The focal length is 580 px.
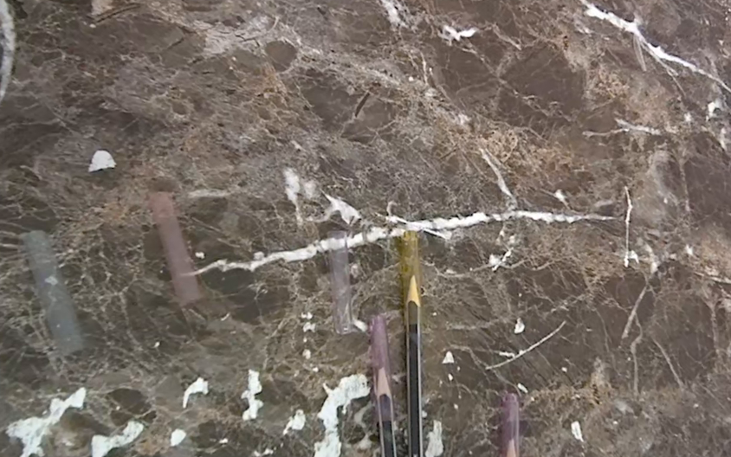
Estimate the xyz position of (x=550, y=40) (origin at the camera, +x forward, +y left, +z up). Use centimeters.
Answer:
(40.1, -13.2, 12.5)

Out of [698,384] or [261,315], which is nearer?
[261,315]

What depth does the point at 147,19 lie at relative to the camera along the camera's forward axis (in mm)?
291

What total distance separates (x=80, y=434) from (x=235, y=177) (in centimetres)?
12.0

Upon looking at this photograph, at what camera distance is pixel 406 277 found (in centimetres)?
31.1

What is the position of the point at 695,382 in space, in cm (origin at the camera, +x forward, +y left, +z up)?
(38.3, -23.1, -10.1)

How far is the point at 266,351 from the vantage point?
0.907 ft

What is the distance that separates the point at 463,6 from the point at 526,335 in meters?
0.201

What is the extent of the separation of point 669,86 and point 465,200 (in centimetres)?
23.3

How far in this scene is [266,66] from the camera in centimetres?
31.0

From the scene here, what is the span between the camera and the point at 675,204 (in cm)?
41.7

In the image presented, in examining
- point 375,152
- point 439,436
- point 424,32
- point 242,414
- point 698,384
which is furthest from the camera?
point 698,384

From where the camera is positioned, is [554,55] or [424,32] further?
[554,55]

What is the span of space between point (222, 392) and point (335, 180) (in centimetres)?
11.2

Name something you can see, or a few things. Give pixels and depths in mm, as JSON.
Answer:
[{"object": "yellow cover", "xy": [408, 258], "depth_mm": 315}]

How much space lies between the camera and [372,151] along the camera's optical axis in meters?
0.323

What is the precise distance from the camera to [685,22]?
47.5 centimetres

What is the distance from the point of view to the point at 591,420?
34.1 cm
